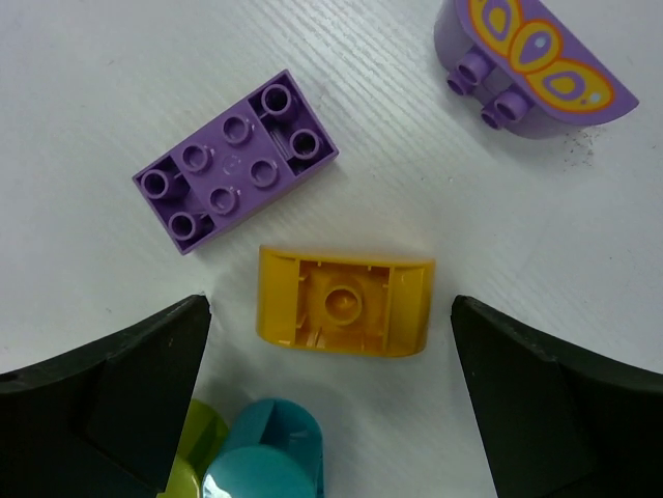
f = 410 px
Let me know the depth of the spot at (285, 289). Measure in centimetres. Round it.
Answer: 13 cm, roughly.
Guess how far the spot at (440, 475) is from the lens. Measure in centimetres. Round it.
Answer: Close to 16 cm.
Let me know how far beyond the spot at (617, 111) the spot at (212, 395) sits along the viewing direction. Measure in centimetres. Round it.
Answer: Looks like 5 cm.
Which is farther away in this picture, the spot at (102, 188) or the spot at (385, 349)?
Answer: It's the spot at (102, 188).
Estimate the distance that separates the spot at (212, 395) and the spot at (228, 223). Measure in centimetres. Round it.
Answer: ~7 cm
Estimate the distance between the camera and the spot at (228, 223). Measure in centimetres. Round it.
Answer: About 13 cm.
